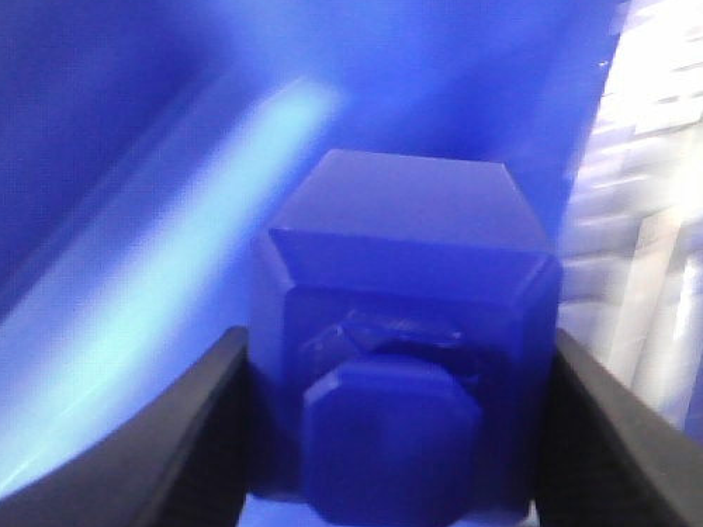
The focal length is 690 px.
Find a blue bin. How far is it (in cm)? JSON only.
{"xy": [163, 55], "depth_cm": 48.3}
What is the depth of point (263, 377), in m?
0.105
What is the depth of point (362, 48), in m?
0.471
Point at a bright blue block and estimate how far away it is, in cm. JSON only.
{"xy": [416, 259], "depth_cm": 10.2}
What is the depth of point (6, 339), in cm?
40.0
